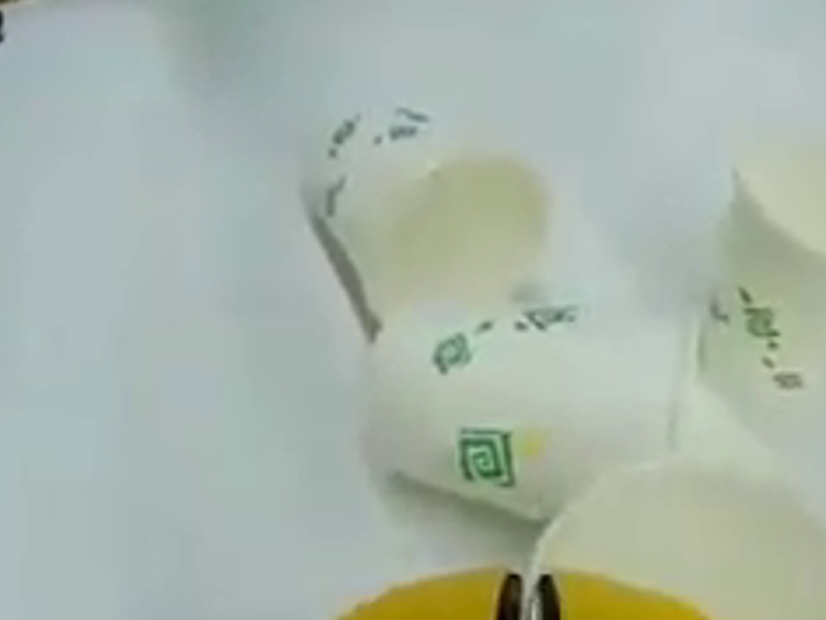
To pick up the printed cup seen at <505, 408>, how wide is it across? Answer in cm. Round it.
Answer: Maybe 6 cm.
What's the range from the camera to the printed cup seen at <505, 408>? Answer in cm. Round it.
Answer: Somewhere near 18 cm.
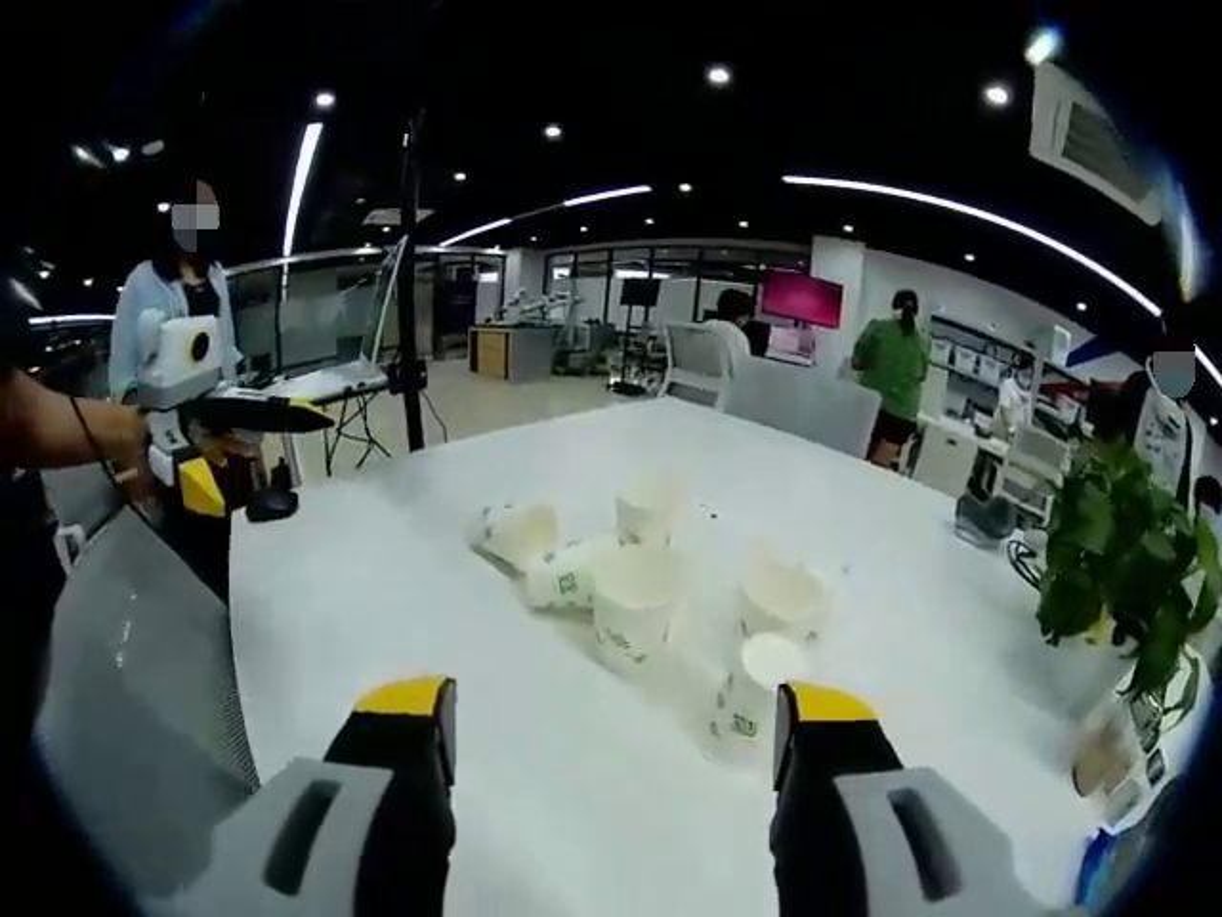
To pick up the cup seen at <638, 574>, how wide is it across? Answer in cm. Round it.
Answer: Maybe 6 cm.
What's the range from the camera to the cup seen at <638, 574>? Answer in cm. Round it.
Answer: Somewhere near 30 cm.
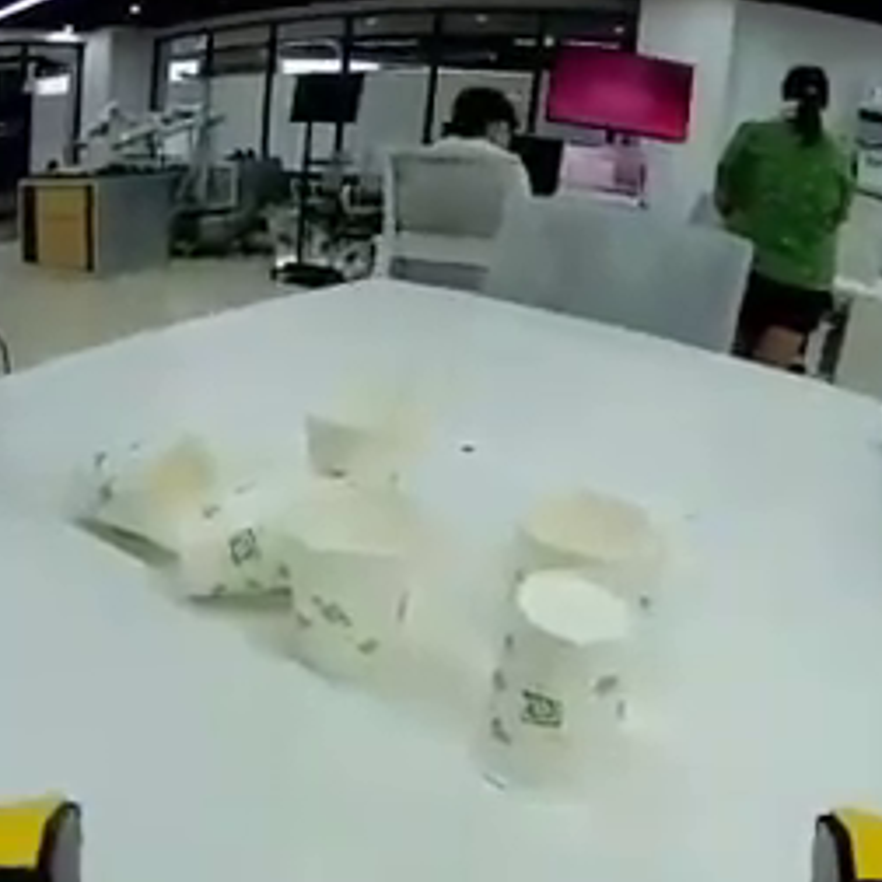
What's the range from the camera to the cup seen at <558, 684>? Answer in cm. Round it.
Answer: Somewhere near 28 cm.
